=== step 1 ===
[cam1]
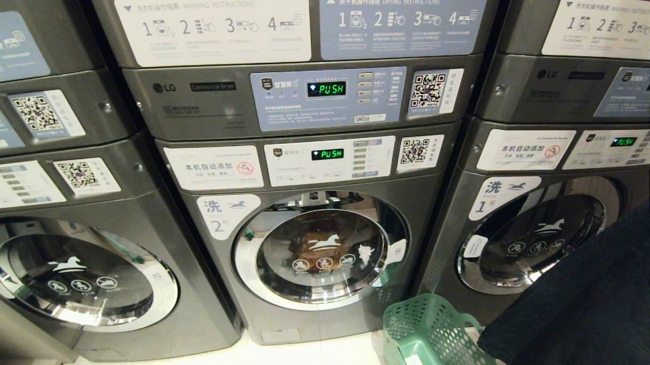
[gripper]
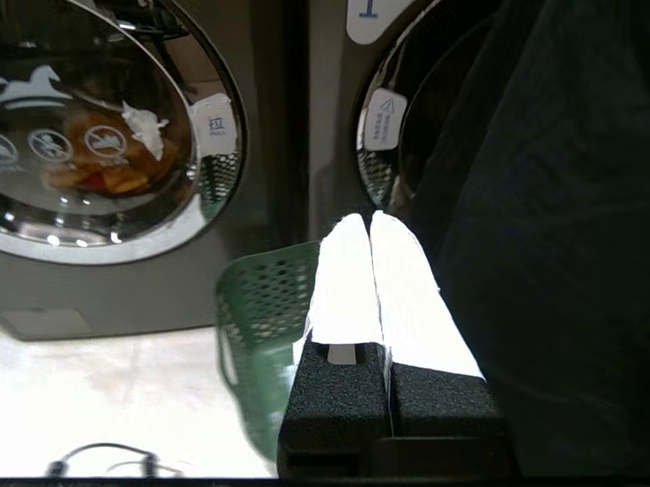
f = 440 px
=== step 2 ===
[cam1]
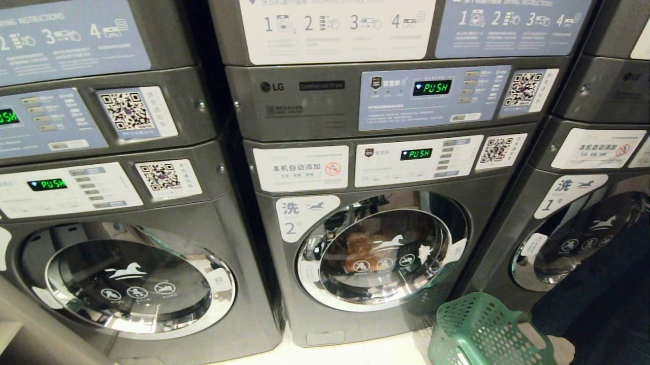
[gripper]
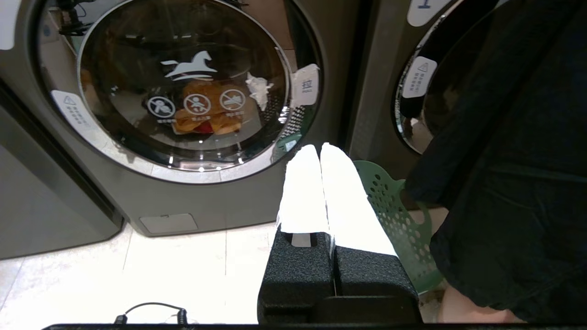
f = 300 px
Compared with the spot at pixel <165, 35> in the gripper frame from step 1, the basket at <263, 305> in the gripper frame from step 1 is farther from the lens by 39 centimetres.
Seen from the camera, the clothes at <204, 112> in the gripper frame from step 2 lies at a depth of 67 centimetres.
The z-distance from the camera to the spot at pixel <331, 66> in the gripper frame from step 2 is 64 centimetres.
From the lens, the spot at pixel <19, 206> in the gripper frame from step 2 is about 81 centimetres away.
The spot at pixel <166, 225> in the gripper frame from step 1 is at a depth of 79 centimetres.
